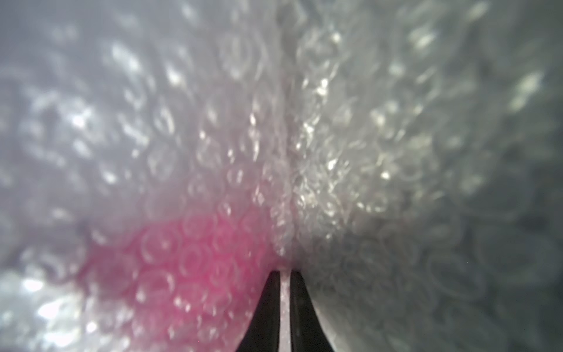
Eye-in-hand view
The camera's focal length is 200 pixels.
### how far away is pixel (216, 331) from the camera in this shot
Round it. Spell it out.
nine centimetres

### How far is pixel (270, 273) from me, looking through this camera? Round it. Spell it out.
nine centimetres

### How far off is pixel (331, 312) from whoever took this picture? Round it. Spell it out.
nine centimetres

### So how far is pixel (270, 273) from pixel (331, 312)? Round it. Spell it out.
three centimetres

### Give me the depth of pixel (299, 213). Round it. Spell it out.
nine centimetres

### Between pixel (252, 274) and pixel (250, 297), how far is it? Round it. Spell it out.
one centimetre

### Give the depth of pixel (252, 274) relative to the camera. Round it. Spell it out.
nine centimetres

